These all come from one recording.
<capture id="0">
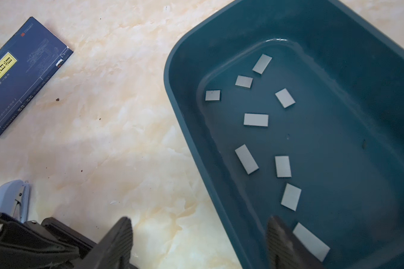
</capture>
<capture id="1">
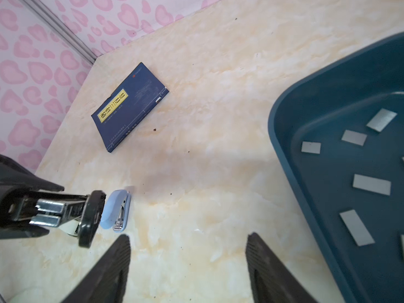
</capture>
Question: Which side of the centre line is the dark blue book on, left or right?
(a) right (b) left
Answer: b

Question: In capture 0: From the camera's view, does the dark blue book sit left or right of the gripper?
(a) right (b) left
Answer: b

